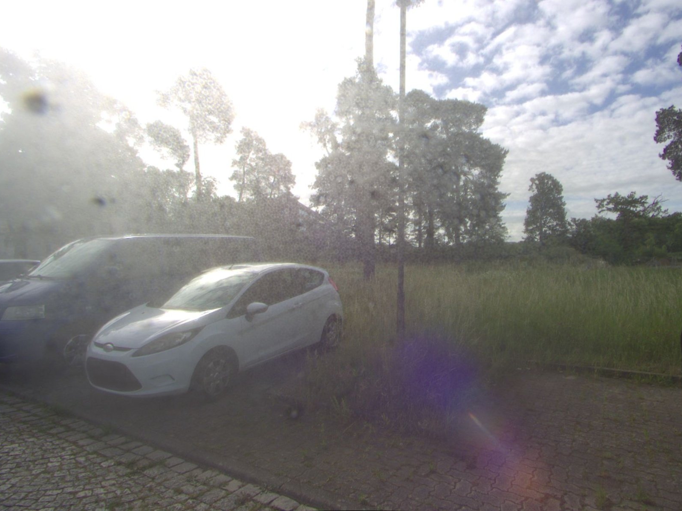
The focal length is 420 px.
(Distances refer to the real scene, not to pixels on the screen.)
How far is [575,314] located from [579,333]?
31.2 inches

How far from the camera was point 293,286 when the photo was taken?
701 centimetres

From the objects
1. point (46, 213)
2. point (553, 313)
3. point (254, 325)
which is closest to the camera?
point (254, 325)

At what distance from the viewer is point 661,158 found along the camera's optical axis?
124ft

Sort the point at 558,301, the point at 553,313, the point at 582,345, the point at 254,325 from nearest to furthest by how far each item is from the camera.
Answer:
the point at 254,325
the point at 582,345
the point at 553,313
the point at 558,301

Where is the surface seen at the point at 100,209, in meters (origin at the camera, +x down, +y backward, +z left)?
(-3.94, -38.01, 21.31)

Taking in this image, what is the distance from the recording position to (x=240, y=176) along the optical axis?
67480 mm

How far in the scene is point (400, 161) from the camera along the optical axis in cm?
552

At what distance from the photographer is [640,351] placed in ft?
19.3

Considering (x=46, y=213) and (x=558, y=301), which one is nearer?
(x=558, y=301)

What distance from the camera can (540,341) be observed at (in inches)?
255

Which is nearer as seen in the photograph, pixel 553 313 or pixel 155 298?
pixel 155 298

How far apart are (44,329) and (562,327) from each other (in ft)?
24.2

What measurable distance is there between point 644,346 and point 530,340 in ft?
4.92

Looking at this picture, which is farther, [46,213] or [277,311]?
[46,213]

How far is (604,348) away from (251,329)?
5.17 m

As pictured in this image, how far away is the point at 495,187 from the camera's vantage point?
154 ft

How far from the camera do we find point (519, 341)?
6.71 m

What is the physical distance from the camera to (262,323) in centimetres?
537

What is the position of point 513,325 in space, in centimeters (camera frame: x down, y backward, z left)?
(113, -688, -288)

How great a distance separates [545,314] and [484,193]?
41.3m

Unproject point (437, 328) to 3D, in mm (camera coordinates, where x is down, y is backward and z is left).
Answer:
(888, -5203, -1213)

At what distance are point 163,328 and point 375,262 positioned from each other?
13.8m
